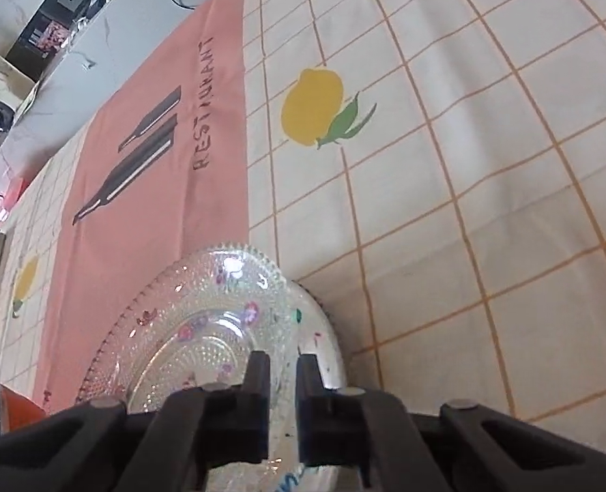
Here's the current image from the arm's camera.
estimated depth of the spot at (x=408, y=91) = 24.8cm
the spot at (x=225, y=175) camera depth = 32.9cm
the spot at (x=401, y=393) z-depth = 18.5cm
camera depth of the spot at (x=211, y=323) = 19.4cm
